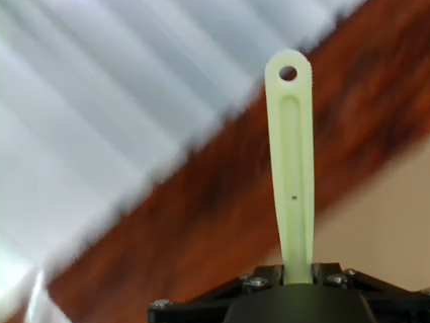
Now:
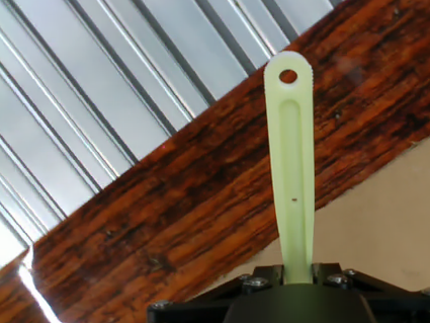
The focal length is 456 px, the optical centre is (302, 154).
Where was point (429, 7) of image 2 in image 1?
[390, 37]
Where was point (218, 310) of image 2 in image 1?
on the gripper
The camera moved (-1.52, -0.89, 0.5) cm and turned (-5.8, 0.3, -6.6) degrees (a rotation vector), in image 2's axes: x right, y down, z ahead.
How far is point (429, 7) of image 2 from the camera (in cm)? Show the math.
Same point in image 1: (390, 37)
Lens distortion: small
Without the rotation = (390, 37) rotated by (5.8, -0.3, 6.6) degrees = (406, -2)
Disparity in x = 406 - 429 = -23 px
Pixels from centre = 406 - 302 = 104 px
Depth = (focal length * move right - pixels from centre * move ahead) / disparity = (456 * (-1.52) - 104 * 0.5) / (-23) = (-693.12 - 52) / (-23) = -745.12 / (-23) = 32.4 cm
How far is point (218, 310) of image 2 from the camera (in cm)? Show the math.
Same point in image 1: it moves with the camera, so can't triangulate
Estimated depth ~ 12.8 cm
